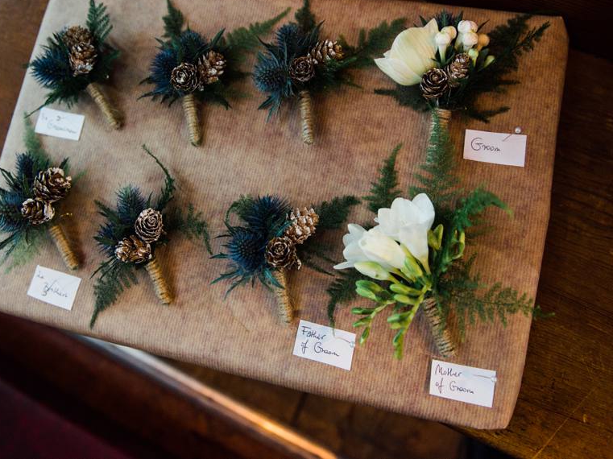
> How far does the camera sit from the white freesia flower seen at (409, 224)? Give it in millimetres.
Estimated at 423 mm.
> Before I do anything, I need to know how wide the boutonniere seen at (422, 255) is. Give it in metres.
The boutonniere seen at (422, 255): about 0.128 m.
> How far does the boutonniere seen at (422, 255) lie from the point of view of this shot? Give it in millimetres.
Its depth is about 431 mm.
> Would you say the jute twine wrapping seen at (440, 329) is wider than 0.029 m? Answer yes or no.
No
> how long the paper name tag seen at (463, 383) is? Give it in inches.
Maybe 1.8 in.
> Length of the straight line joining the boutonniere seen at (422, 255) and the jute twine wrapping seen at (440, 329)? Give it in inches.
About 2.4 in apart.
